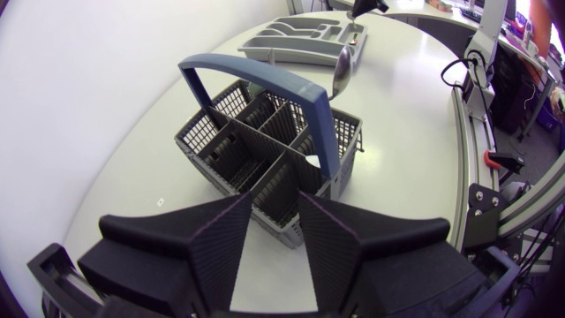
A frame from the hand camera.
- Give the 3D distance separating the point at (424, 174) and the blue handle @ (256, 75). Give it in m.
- 0.301 metres.
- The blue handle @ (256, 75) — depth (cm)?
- 13.6 centimetres.
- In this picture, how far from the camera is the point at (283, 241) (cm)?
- 23.0 centimetres.
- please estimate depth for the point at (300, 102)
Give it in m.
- 0.123 metres.
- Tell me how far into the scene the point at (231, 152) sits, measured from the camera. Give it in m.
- 0.290 metres.
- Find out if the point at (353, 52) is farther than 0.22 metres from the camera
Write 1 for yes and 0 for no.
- 1
